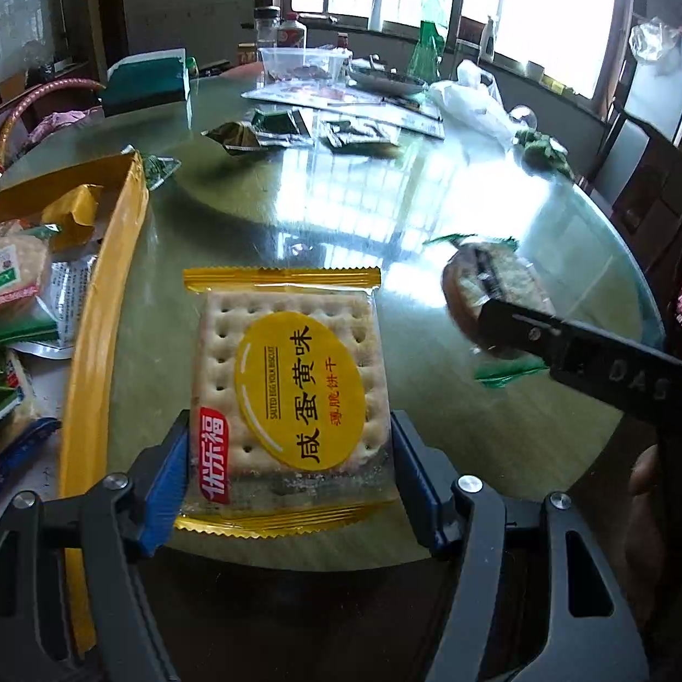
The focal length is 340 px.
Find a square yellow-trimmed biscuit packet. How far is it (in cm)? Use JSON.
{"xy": [289, 394], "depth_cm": 10.3}
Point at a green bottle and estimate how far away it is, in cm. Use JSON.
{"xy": [423, 66], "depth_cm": 59.9}
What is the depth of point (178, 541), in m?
0.14
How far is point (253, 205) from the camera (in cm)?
25.6
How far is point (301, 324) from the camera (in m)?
0.11
